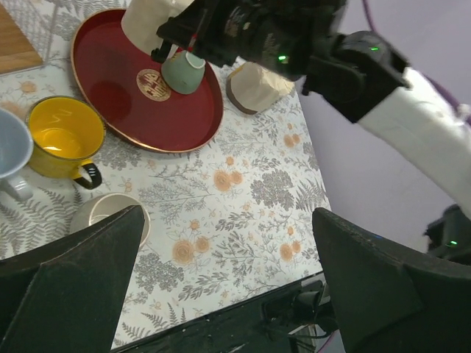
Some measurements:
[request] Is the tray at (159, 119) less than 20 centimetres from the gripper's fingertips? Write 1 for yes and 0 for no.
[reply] 0
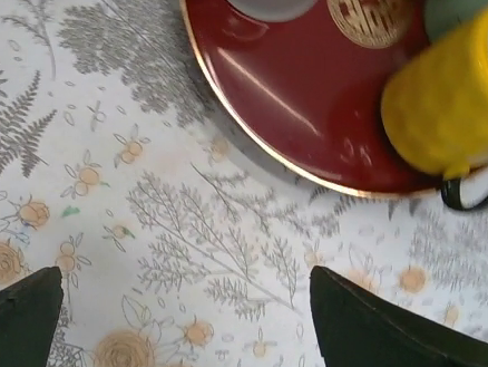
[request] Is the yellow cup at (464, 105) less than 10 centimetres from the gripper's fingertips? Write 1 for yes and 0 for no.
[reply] 0
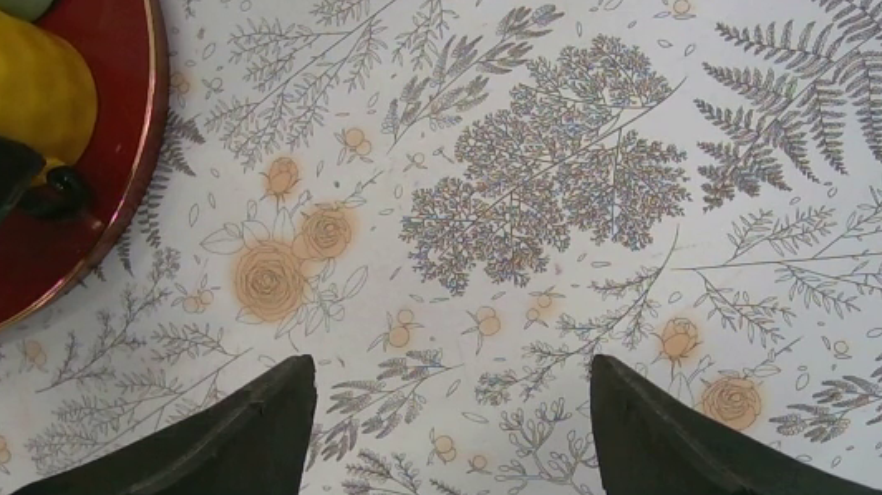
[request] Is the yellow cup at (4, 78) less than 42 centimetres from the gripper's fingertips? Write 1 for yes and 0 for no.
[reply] 1
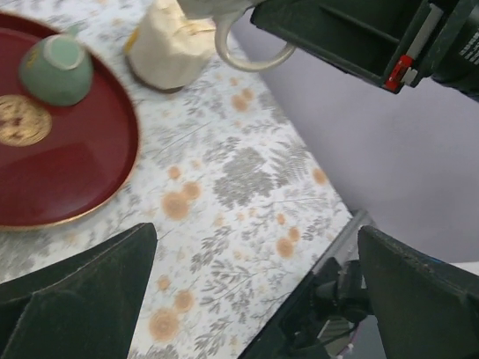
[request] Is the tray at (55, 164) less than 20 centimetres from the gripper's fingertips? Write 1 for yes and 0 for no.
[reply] 0
